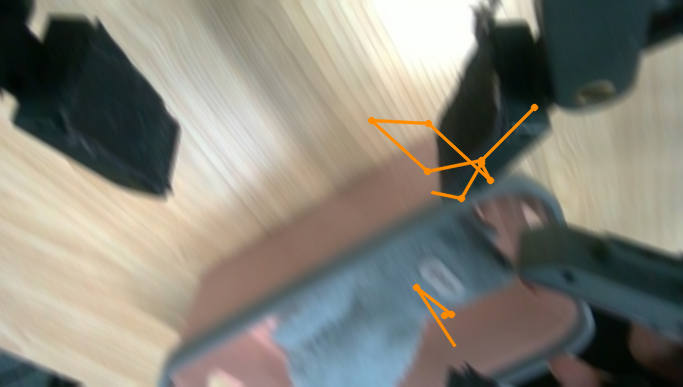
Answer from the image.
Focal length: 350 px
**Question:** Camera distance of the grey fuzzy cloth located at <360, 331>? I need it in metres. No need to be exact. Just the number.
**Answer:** 0.25

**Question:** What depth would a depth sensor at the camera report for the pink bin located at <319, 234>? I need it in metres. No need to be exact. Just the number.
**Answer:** 0.23

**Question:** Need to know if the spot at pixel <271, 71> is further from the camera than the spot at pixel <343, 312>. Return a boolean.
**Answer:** False

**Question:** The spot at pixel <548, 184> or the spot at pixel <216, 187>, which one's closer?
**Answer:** spot at pixel <216, 187>

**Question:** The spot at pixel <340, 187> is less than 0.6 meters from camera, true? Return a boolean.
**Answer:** True

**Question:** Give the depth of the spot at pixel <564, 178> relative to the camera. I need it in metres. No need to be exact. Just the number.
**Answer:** 0.28

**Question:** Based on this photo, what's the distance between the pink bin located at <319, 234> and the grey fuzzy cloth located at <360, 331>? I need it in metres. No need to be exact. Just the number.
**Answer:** 0.08

